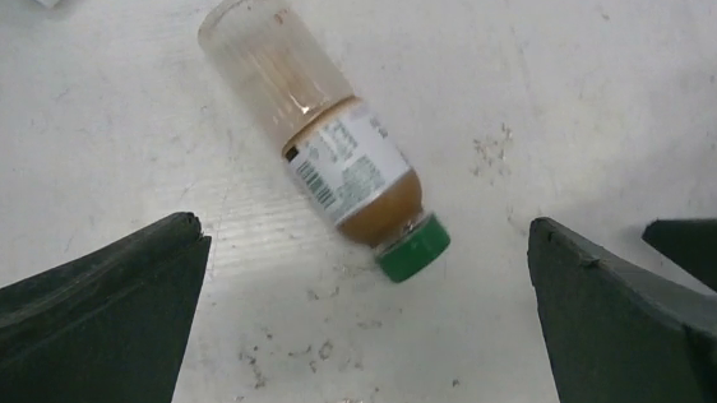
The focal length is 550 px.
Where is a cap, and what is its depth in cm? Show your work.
Pixel: (417, 249)
Opposite edges: (386, 273), (443, 227)
Size in pixels = √((443 − 386)² + (273 − 227)²) = 73 px
Physical size ≈ 3.7 cm
Distance = focal length × physical size / size in pixels = 550 × 3.7 / 73 = 27.9 cm
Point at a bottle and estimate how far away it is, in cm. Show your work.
Pixel: (352, 172)
Opposite edges: (285, 161), (365, 104)
Size in pixels = √((365 − 285)² + (161 − 104)²) = 98 px
Physical size ≈ 5.1 cm
Distance = focal length × physical size / size in pixels = 550 × 5.1 / 98 = 28.6 cm
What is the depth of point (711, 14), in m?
0.384
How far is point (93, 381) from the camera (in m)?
0.093
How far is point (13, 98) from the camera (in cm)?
30.0
